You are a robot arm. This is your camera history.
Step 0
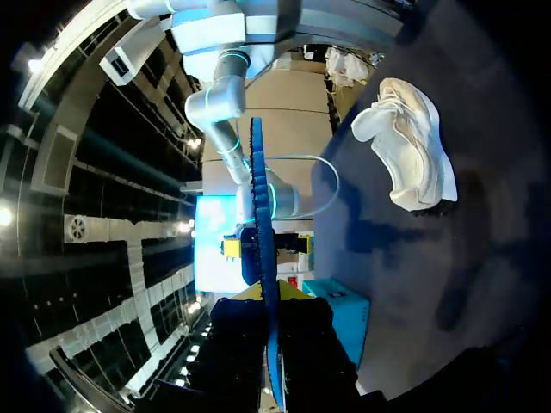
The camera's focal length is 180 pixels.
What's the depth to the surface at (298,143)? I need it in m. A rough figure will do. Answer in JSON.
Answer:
{"answer_m": 2.3}
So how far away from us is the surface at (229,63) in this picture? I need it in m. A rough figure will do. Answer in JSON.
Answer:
{"answer_m": 0.5}
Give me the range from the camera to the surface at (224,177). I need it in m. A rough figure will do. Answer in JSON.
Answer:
{"answer_m": 2.2}
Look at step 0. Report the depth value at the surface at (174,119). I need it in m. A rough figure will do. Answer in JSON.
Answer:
{"answer_m": 4.9}
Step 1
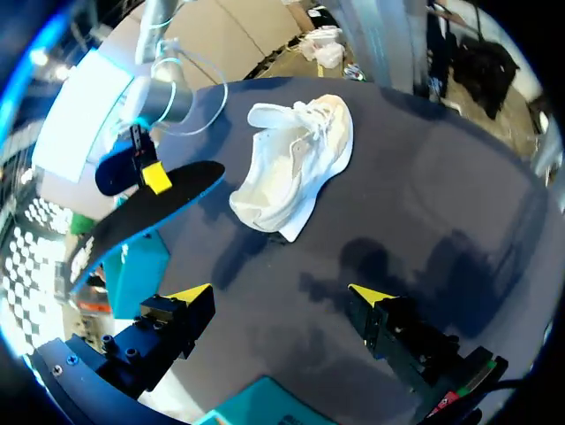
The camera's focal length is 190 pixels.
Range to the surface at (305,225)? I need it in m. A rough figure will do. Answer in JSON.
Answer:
{"answer_m": 0.3}
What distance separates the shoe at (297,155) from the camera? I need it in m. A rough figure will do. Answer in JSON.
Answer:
{"answer_m": 0.2}
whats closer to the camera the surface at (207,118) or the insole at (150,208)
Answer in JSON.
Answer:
{"answer": "insole at (150,208)"}
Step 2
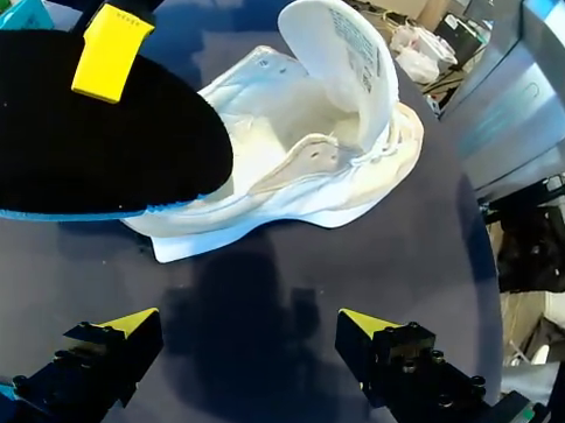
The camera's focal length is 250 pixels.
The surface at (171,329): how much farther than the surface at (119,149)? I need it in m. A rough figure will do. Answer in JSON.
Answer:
{"answer_m": 0.1}
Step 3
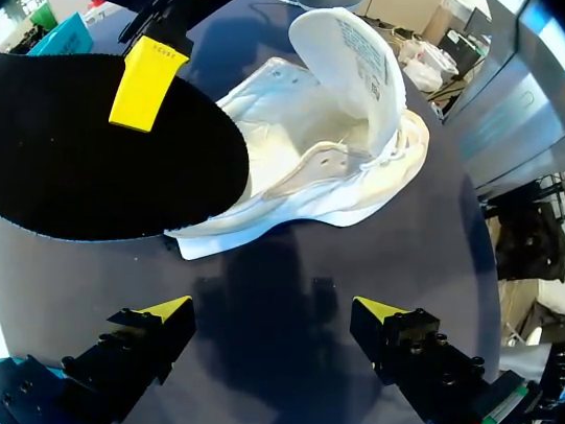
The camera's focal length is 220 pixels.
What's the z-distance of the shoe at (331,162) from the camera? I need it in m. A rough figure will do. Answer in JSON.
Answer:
{"answer_m": 0.1}
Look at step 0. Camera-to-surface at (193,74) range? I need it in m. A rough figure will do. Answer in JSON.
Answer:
{"answer_m": 0.5}
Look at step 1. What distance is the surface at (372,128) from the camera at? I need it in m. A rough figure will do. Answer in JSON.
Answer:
{"answer_m": 0.3}
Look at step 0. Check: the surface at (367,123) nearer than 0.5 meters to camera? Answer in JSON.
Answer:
{"answer": true}
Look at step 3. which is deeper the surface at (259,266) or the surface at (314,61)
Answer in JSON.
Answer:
{"answer": "surface at (259,266)"}
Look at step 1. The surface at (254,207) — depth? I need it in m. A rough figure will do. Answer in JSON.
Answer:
{"answer_m": 0.2}
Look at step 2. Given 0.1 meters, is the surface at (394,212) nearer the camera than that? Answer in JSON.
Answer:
{"answer": false}
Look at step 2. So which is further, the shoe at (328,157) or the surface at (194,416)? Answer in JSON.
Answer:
{"answer": "surface at (194,416)"}
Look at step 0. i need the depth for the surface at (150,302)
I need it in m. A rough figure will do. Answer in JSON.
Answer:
{"answer_m": 4.2}
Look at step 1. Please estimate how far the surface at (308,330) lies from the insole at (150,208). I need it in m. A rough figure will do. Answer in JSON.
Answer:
{"answer_m": 0.3}
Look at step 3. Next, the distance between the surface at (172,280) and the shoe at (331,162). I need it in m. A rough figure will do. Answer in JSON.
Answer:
{"answer_m": 0.2}
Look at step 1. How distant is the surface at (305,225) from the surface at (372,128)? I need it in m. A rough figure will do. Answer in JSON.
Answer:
{"answer_m": 0.2}
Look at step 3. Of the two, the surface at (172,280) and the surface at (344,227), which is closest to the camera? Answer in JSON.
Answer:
{"answer": "surface at (172,280)"}
